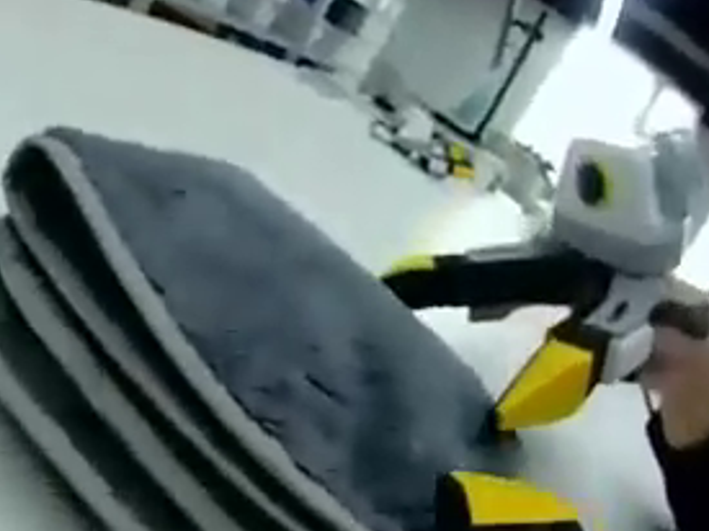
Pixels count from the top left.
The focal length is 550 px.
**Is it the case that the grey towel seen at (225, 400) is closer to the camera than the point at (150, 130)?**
yep

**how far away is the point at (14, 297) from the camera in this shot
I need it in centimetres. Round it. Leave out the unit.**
12

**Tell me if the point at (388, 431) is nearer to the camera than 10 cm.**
nope

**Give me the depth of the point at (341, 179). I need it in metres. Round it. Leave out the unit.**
0.63

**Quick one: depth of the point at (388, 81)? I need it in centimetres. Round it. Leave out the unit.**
590

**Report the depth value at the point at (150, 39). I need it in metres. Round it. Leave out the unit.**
0.73

